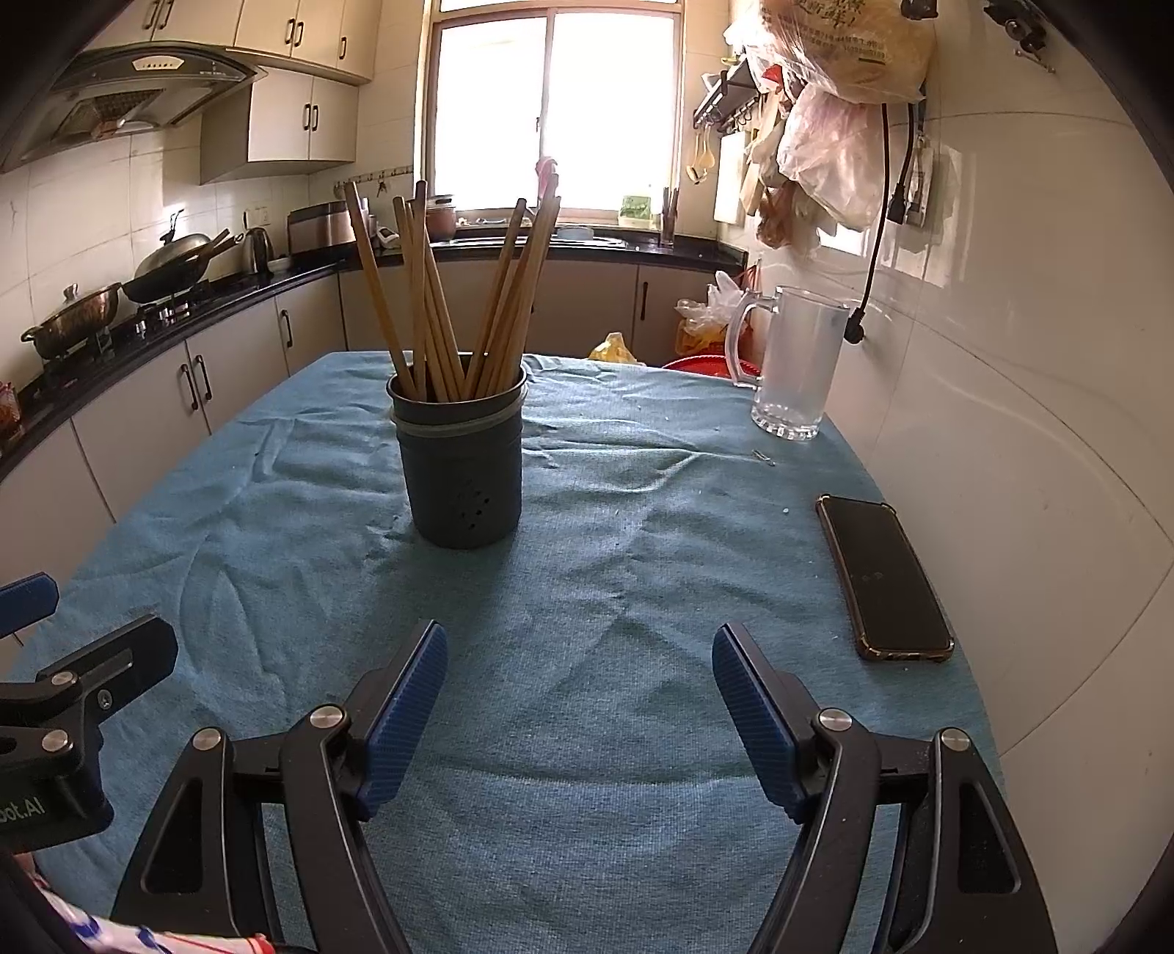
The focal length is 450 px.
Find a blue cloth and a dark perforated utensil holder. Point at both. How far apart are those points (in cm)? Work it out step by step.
Blue cloth: at (580, 800), depth ≈ 16.1 cm
Dark perforated utensil holder: at (462, 448), depth ≈ 23.8 cm
Difference across the image ≈ 16.7 cm
Depth difference = 23.8 − 16.1 = 7.7 cm
Straight-line distance = √(difference across the image² + depth difference²) = √(16.7² + 7.7²) = 18.4 cm
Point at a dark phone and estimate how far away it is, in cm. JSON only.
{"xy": [899, 621], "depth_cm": 23.0}
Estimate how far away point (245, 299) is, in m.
0.921
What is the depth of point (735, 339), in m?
0.438
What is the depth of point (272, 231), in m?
1.384
